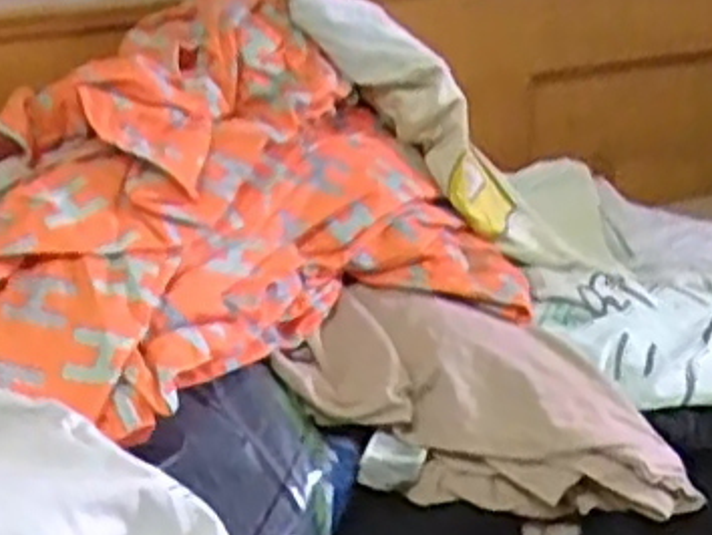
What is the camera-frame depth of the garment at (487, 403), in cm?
71.1
